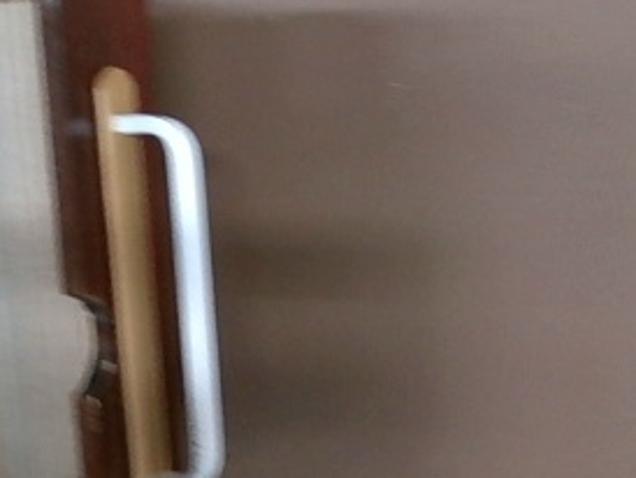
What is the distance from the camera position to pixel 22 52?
0.417m

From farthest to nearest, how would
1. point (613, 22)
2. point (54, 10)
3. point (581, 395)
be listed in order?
point (581, 395), point (613, 22), point (54, 10)

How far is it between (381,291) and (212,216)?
0.111m

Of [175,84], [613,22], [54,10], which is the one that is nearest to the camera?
[54,10]

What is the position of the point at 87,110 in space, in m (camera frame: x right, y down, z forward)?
(-0.092, -0.052, 0.365)

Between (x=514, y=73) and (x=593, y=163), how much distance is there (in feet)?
0.208

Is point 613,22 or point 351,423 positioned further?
point 351,423

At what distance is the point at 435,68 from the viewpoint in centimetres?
48.5

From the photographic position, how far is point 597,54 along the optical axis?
45.8cm

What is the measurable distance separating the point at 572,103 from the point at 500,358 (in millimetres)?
146

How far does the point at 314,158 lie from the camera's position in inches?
20.27

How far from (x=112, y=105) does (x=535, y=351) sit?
0.264 metres

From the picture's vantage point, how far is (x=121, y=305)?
0.384 m

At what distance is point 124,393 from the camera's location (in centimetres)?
38.9

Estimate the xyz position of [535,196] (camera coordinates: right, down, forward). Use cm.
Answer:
(11.7, -2.3, 48.0)

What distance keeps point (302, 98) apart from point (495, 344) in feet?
0.577

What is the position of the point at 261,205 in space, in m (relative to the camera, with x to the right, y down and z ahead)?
(-0.033, -0.020, 0.530)

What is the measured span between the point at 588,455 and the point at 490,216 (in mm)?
144

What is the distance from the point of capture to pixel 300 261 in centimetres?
52.8

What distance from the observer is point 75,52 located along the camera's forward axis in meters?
0.357

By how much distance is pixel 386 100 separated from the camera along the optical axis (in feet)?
1.630

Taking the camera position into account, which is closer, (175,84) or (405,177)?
(405,177)

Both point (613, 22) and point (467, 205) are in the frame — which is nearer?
point (613, 22)
